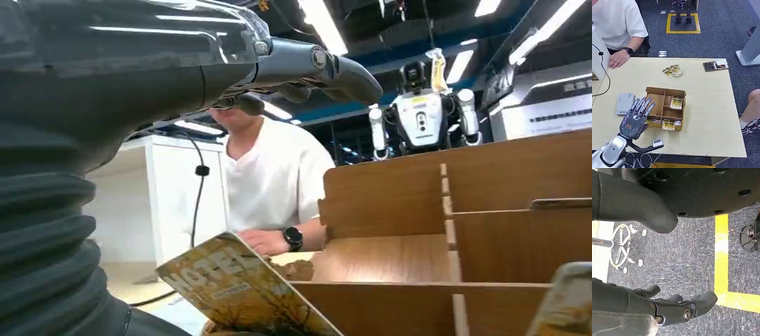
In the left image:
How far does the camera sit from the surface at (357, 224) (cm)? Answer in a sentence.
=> From the viewpoint of this photo, the surface at (357, 224) is 24.6 centimetres away.
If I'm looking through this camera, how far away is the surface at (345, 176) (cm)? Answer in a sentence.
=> From the lens, the surface at (345, 176) is about 24.4 centimetres away.
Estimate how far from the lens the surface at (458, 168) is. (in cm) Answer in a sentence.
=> The camera sees the surface at (458, 168) at a depth of 21.4 centimetres.
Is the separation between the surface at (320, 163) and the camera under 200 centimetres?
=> yep
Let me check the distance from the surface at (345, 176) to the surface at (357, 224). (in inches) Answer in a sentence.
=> A string stretched from the surface at (345, 176) to the surface at (357, 224) would measure 1.6 inches.
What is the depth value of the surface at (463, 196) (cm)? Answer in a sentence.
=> The surface at (463, 196) sits 21.5 centimetres from the camera.
